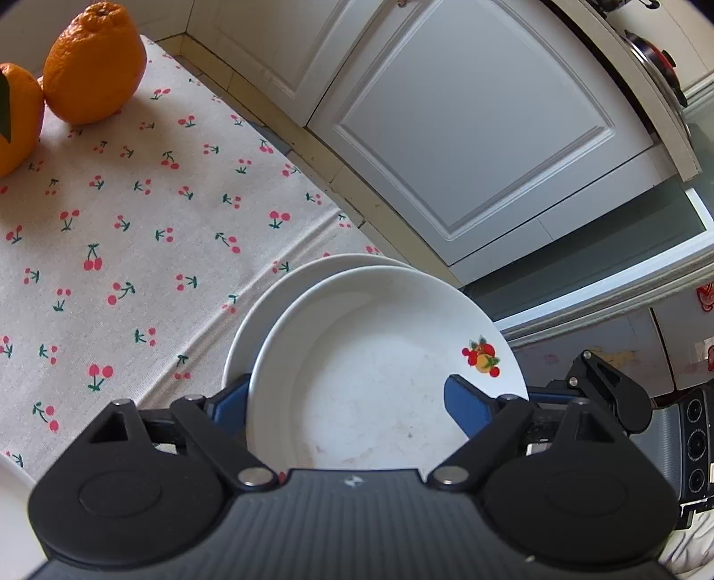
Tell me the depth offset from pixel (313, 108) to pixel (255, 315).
-66 cm.
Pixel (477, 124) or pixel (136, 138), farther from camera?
Pixel (477, 124).
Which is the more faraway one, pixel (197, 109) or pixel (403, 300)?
Pixel (197, 109).
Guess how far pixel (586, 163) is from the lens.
53 cm.
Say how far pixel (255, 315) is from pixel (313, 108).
86 cm.
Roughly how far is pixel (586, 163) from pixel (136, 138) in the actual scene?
75 cm.
